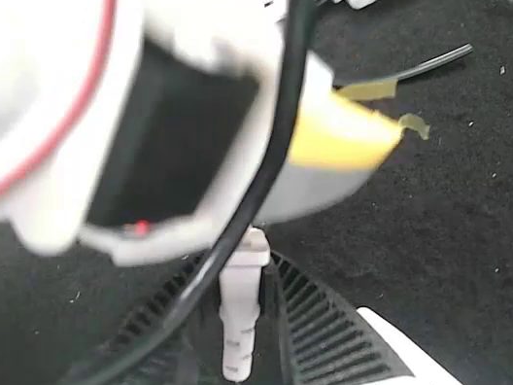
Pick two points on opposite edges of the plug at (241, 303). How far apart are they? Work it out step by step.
True size: about 1.1 cm
Opposite edges: (220, 300), (260, 307)
Apparent size = sqrt((260 - 220)^2 + (307 - 300)^2) = 41 px
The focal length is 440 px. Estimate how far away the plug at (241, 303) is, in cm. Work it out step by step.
Distance from the camera = focal length * true size / apparent size = 440 * 1.1 / 41 = 11.8 cm
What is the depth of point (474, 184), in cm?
20.8
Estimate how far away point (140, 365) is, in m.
0.086
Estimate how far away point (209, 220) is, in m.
0.087
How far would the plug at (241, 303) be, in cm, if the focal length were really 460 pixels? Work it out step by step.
Distance from the camera = focal length * true size / apparent size = 460 * 1.1 / 41 = 12.3 cm
